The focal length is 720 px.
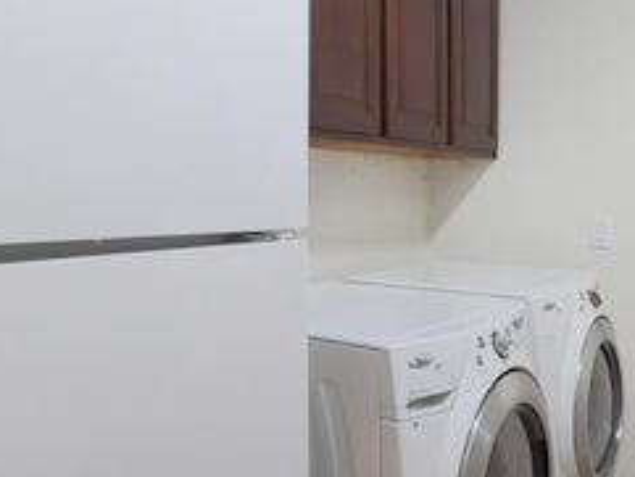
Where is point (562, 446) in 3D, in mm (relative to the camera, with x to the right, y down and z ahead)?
(713, 598, 2135)

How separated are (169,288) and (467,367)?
34.4 inches

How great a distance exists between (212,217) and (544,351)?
1457 millimetres

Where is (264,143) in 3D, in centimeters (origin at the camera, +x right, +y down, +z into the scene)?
(-7, -14, 101)

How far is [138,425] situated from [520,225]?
2395mm

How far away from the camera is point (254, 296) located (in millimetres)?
983

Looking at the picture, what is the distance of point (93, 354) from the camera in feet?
2.57

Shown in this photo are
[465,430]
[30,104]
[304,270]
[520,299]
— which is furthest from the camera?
[520,299]

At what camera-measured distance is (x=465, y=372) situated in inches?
60.6

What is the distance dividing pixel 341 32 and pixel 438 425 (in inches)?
44.4

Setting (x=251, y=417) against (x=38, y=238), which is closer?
(x=38, y=238)

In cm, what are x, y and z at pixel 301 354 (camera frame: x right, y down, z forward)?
(-2, 17, 107)

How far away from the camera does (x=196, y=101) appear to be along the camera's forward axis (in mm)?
892

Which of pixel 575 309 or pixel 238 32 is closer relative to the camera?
pixel 238 32

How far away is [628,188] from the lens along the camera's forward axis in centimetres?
272

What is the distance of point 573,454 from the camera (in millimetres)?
2160

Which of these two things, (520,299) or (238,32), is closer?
(238,32)

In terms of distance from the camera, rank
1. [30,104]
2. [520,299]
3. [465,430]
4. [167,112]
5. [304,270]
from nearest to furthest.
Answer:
[30,104] → [167,112] → [304,270] → [465,430] → [520,299]

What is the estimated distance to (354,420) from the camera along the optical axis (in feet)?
4.73

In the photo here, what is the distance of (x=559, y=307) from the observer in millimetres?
2181

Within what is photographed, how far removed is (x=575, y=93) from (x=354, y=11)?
1.17 metres

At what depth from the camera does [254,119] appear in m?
0.98

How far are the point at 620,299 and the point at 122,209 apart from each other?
2.39 m
